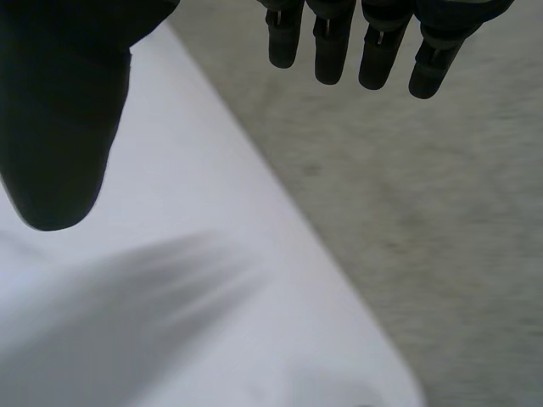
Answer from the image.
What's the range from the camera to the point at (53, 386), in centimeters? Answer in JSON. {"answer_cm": 17.8}
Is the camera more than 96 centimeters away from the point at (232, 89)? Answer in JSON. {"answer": false}
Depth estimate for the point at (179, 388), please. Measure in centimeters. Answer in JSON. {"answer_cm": 23.3}
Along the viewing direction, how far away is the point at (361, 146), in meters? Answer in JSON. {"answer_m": 0.613}
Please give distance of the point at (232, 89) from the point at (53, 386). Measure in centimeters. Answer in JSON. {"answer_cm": 63.5}
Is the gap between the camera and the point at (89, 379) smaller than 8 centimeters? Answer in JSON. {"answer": false}
